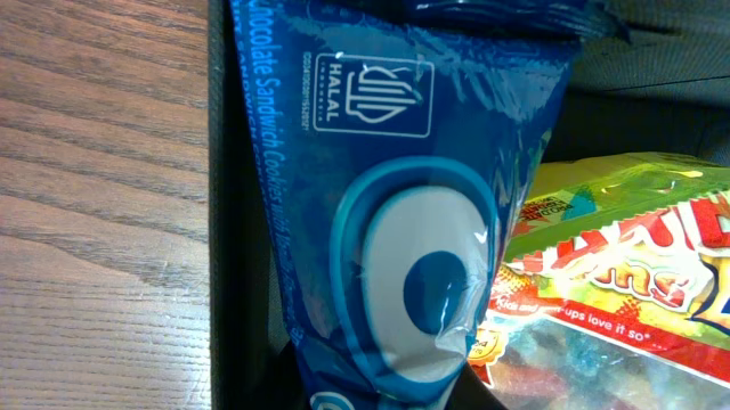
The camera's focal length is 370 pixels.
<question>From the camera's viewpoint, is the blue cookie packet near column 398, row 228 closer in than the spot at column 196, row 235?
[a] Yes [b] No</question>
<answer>a</answer>
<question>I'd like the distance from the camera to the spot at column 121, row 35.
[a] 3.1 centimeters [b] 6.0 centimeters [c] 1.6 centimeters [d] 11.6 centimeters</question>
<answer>d</answer>
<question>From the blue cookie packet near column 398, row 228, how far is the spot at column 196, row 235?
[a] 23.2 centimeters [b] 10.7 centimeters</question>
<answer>b</answer>
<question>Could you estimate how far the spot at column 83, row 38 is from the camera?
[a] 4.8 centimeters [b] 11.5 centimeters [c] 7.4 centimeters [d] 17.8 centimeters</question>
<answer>b</answer>
